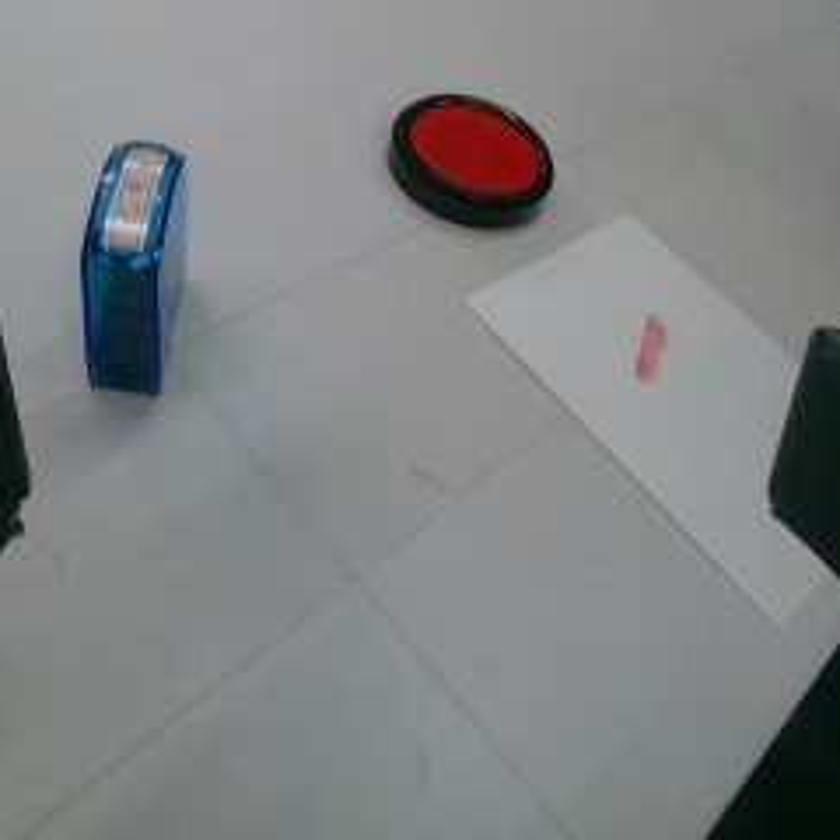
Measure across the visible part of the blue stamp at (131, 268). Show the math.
True span ≈ 7.0 cm
Edge pixels: (114, 390), (149, 144)
Span in the image = √((149 - 114)² + (390 - 144)²) = 248 px
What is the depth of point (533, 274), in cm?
29.4
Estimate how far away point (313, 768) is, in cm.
18.1
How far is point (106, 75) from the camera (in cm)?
30.5
